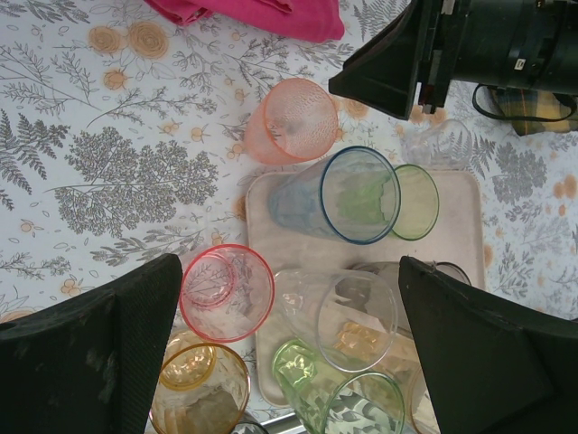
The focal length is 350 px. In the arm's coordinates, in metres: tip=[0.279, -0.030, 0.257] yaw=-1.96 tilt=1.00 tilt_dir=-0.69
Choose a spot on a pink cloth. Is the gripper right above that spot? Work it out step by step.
Pink cloth: pixel (308, 20)
Going straight down, the gripper lands at: (194, 250)
Offset right in the picture: about 0.120 m
Offset up in the picture: about 0.268 m
Picture right, in the arm's axes = (cos(yaw), sin(yaw)) = (cos(-1.96), sin(-1.96)) = (-0.379, -0.925)
Picture up, in the arm's axes = (-sin(yaw), cos(yaw)) = (0.925, -0.379)
Move = offset right * picture right + offset up * picture up = 0.120 * (-0.379, -0.925) + 0.268 * (0.925, -0.379) = (0.202, -0.213) m
New position = tip + move = (0.279, -0.030) + (0.202, -0.213) = (0.481, -0.243) m
Length of the move = sqrt(0.202^2 + (-0.213)^2) = 0.294 m
Lined up (within 0.02 m)? 0.294 >= 0.02, so no
